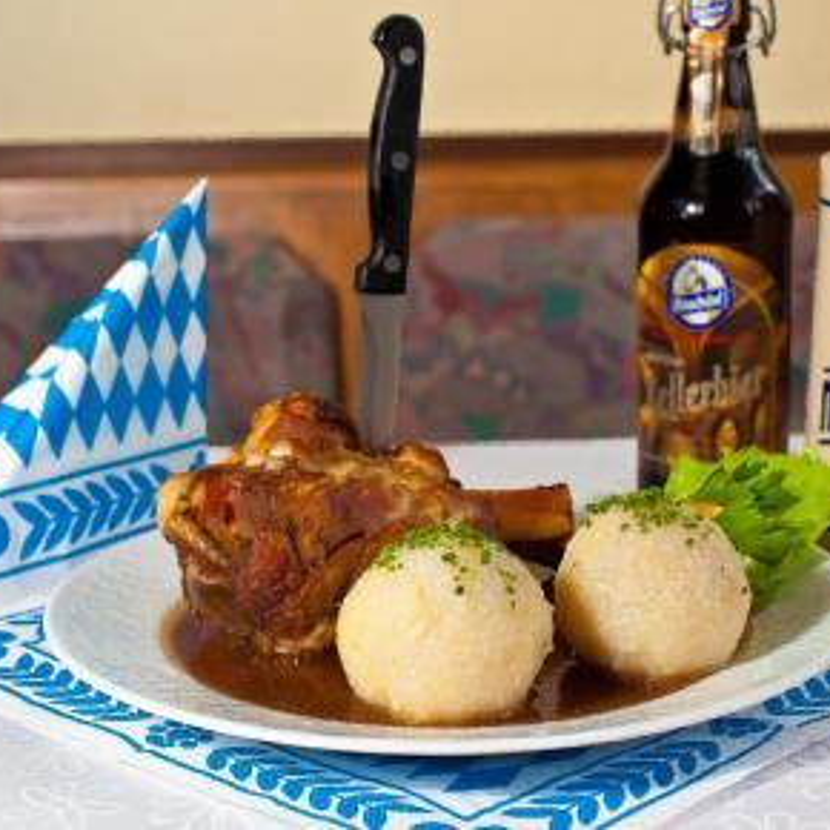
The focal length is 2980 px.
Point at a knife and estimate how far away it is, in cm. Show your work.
Location: (390, 227)
Endpoints: (373, 445), (402, 15)
Size in the image = sqrt((402 - 373)^2 + (445 - 15)^2) = 431 px
Physical size ≈ 18.3 cm
Depth = focal length * physical size / size in the image = 2980 * 18.3 / 431 = 126.5 cm
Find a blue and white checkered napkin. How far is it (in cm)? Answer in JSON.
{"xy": [459, 788], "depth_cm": 102.5}
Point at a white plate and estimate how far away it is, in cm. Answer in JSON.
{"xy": [150, 679], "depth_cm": 108.3}
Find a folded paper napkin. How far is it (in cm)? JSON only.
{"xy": [67, 439], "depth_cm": 127.2}
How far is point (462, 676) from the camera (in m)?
1.038
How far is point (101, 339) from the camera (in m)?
1.291
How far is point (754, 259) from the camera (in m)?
1.280
